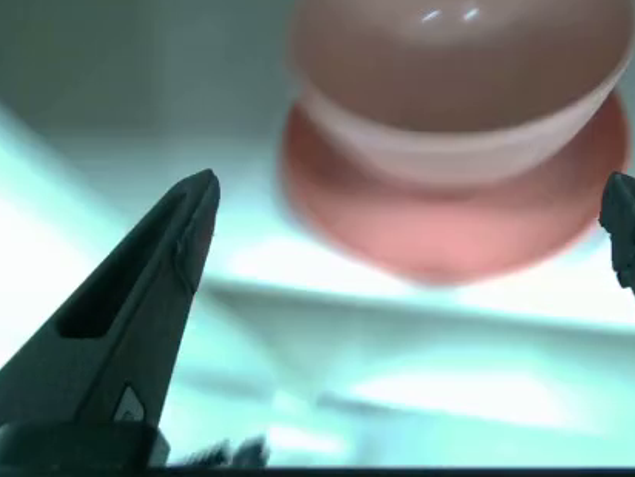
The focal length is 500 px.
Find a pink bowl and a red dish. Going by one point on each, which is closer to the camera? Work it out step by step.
Pink bowl: at (464, 20), depth ~ 25.0 cm
Red dish: at (464, 236), depth ~ 21.4 cm
Depths: 21.4 < 25.0
Closer to the camera: red dish
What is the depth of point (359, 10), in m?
0.24
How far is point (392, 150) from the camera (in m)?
0.18
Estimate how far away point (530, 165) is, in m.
0.20
